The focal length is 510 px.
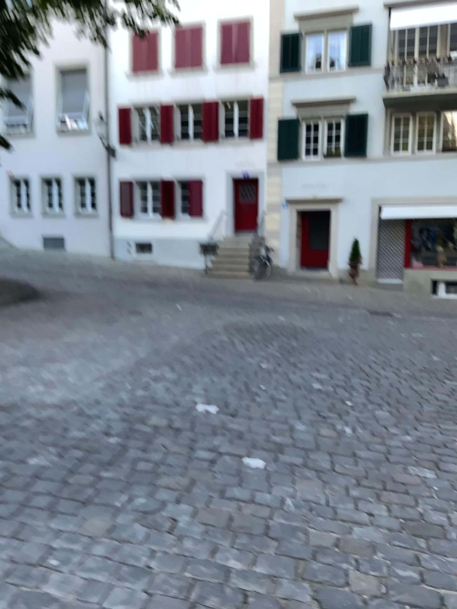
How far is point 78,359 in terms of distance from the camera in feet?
16.0

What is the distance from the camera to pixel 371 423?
3.66 meters

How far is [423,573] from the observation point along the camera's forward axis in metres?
2.01

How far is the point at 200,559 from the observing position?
2006 millimetres

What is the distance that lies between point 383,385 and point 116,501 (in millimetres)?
3015

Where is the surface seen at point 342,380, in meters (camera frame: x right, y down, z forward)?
(1.08, 0.77, 4.78)

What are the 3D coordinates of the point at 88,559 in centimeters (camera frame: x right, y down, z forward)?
(-53, 100, 196)

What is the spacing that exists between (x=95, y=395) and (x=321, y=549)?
7.46 ft

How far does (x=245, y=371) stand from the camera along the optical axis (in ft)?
16.2

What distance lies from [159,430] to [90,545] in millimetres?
1254

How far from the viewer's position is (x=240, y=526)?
7.40 ft

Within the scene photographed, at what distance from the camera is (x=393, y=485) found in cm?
274

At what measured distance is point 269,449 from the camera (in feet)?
10.1

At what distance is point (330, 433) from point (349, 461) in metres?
0.43

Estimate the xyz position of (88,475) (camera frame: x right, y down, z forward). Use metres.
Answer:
(-0.72, 0.91, 2.62)

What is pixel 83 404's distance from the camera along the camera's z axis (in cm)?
367

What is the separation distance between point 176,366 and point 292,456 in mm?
2109
